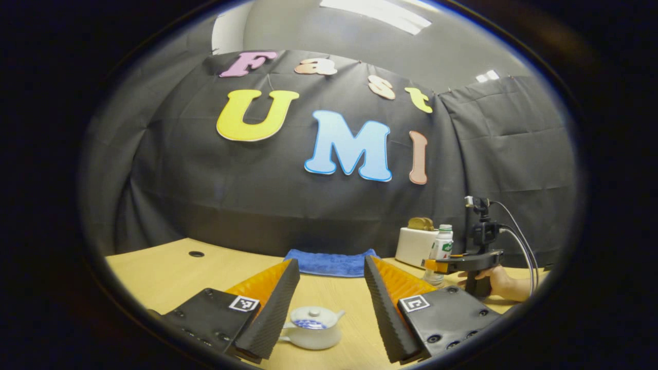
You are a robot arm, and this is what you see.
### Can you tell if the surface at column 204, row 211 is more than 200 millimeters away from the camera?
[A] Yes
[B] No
A

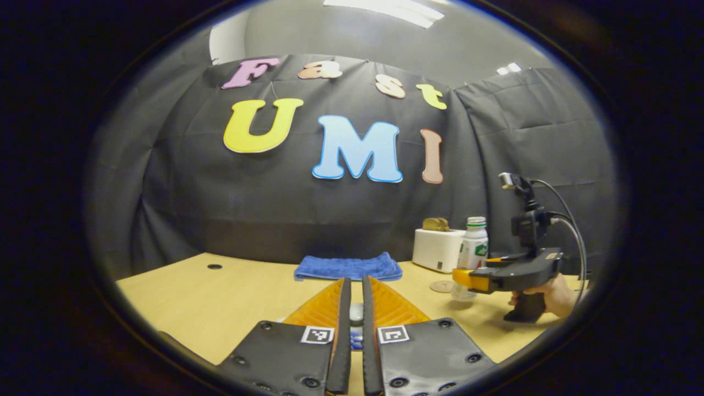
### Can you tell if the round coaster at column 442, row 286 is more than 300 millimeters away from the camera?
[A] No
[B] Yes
B

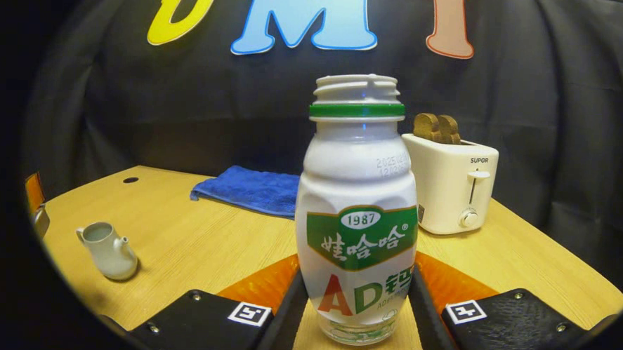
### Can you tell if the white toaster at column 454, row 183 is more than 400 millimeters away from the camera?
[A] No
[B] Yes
A

